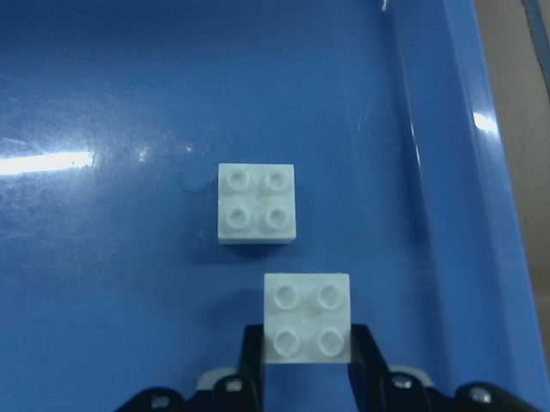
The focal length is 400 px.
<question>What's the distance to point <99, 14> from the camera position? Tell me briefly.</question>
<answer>The photo places point <99, 14> at a depth of 195 mm.</answer>
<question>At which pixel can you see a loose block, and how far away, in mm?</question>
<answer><255, 204>, 163 mm</answer>
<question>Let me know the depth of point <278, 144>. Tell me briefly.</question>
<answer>From the lens, point <278, 144> is about 191 mm away.</answer>
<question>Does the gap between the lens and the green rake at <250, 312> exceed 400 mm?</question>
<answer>I can't see the green rake here.</answer>
